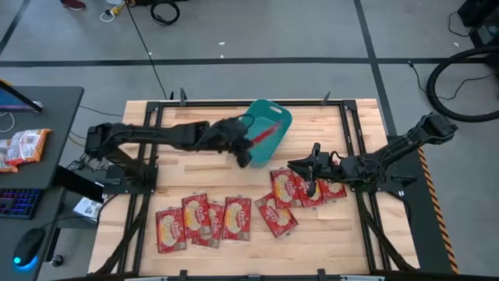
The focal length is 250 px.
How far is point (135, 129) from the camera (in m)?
0.669
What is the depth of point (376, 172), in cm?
88.0
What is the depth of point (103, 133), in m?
0.688
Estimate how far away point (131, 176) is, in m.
0.891
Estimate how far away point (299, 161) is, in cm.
82.1
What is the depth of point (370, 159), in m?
0.779
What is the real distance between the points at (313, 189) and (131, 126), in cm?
54.6
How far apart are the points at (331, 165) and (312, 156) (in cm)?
6.7
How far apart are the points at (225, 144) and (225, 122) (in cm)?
9.6
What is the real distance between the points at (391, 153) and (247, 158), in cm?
43.6
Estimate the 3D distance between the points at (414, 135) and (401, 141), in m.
0.036
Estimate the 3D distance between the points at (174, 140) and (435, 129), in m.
0.765
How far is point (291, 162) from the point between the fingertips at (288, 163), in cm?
1.2
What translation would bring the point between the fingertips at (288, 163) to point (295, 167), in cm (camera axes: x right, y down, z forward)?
2.0, 1.1, -2.0
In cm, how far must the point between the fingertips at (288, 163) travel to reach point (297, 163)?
3.2
